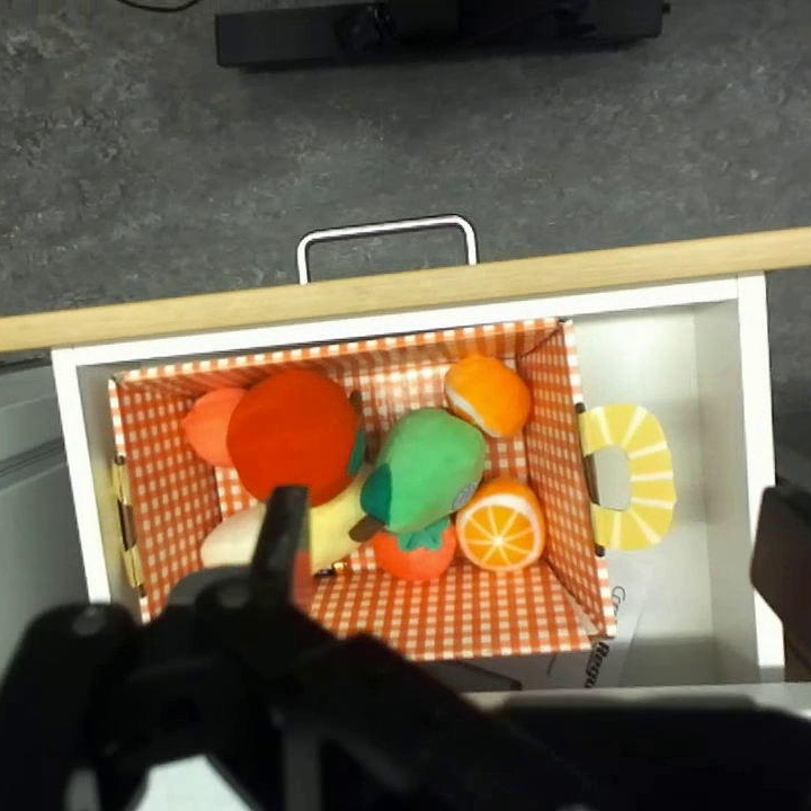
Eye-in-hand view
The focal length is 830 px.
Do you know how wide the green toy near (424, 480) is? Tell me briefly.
Maybe 2.3 in.

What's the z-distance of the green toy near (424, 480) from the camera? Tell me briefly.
Around 19.0 in.

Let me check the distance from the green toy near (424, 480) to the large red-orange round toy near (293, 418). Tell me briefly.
Straight line: 3.4 in.

